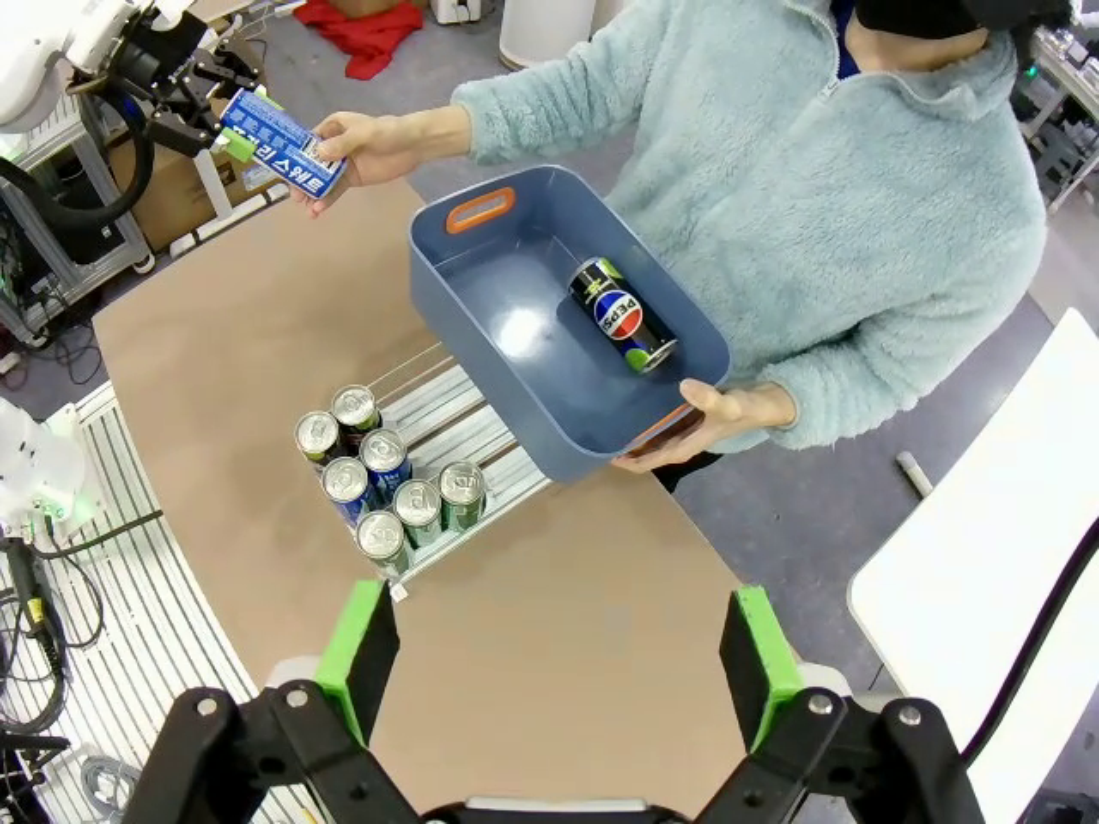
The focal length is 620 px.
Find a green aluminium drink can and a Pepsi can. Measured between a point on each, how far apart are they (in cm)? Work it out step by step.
Green aluminium drink can: pixel (464, 490), depth: about 65.8 cm
Pepsi can: pixel (601, 290), depth: about 60.2 cm
Offset across the image: about 24.8 cm
Depth offset = 65.8 - 60.2 = 5.6 cm
Total distance = sqrt(offset across the image^2 + depth offset^2) = sqrt(24.8^2 + 5.6^2) = 25.4 cm
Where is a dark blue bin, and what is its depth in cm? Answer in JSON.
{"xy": [498, 249], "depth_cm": 66.5}
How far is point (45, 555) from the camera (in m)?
0.757
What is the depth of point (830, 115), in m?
0.482
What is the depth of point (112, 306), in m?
0.844
